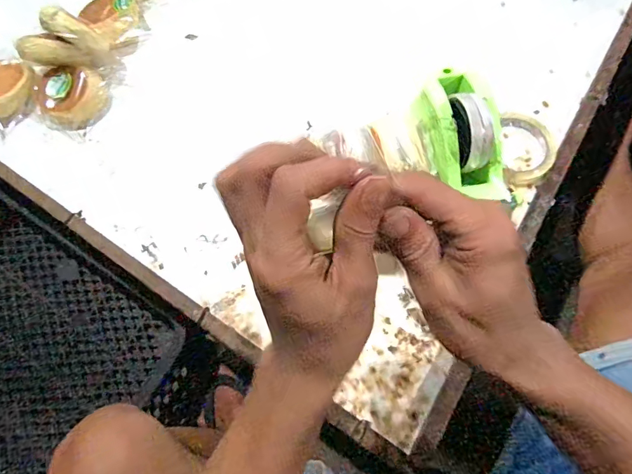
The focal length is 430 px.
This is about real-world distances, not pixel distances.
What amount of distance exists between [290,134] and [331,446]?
36.9cm

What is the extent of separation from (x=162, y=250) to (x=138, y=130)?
18.2 cm

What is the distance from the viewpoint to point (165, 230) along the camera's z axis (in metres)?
0.523

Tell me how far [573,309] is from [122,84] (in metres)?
0.715

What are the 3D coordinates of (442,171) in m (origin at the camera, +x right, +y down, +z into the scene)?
(0.135, -0.073, 0.475)

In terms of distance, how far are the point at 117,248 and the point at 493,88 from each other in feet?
1.775

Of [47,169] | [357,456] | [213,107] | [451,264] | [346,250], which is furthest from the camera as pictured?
[213,107]

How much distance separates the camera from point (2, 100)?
1.685 ft

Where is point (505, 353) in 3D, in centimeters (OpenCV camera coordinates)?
(9.4, 5.7, 23.1)

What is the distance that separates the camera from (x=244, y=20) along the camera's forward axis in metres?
0.618

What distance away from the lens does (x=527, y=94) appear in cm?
60.0

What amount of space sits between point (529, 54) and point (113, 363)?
0.829m

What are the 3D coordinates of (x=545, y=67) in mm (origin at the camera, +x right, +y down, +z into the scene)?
(320, -241, 617)

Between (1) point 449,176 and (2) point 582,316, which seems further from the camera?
(2) point 582,316

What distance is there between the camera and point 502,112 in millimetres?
586

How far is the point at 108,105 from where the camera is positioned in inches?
22.00

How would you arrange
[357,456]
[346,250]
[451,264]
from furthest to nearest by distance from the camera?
[357,456] > [451,264] > [346,250]

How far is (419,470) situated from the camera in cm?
45.5

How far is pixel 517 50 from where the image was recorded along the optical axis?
630 millimetres

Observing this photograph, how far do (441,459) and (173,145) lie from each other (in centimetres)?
48.6

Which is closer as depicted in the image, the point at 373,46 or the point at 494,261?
the point at 494,261

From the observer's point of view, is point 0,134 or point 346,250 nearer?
point 346,250

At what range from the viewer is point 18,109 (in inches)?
20.73
